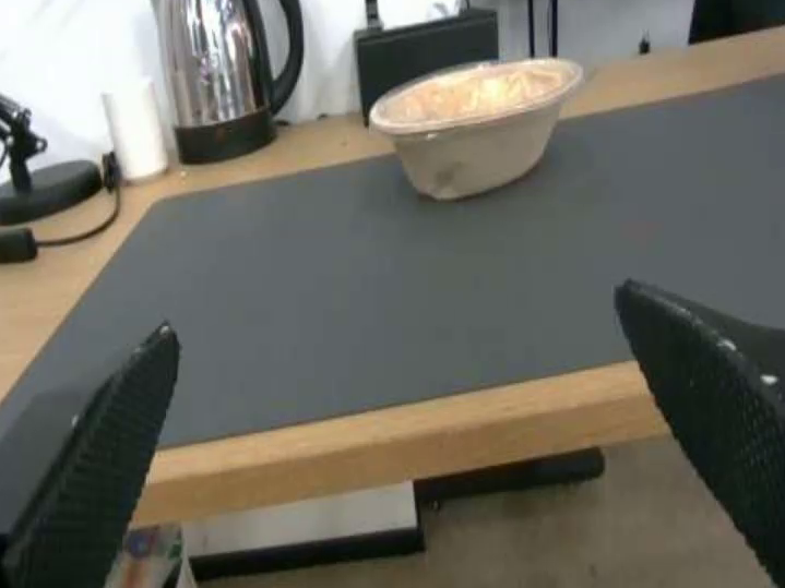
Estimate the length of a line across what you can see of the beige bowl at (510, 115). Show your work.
True size: about 15.5 cm
Edges: (396, 153), (574, 94)
Apparent size = sqrt((574 - 396)^2 + (153 - 94)^2) = 188 px
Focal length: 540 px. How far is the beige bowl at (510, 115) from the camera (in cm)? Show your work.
Distance = focal length * true size / apparent size = 540 * 15.5 / 188 = 44.5 cm
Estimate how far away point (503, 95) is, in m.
0.556
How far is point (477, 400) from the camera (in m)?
0.259
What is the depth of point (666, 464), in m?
1.368
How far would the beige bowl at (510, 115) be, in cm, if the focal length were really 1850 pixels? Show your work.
Distance = focal length * true size / apparent size = 1850 * 15.5 / 188 = 152.5 cm
